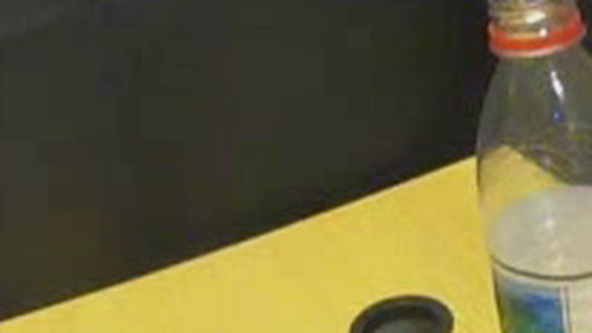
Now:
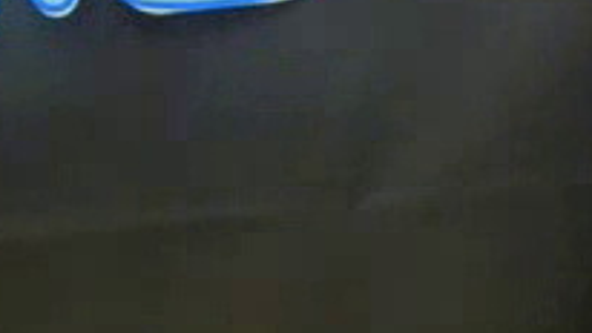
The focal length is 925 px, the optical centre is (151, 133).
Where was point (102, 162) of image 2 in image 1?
out of view
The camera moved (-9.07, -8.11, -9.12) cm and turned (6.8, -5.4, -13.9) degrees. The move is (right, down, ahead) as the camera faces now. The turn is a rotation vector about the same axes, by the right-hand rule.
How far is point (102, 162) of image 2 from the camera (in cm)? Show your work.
In image 1: out of view, so can't triangulate
Estimated depth ≈ 67.3 cm
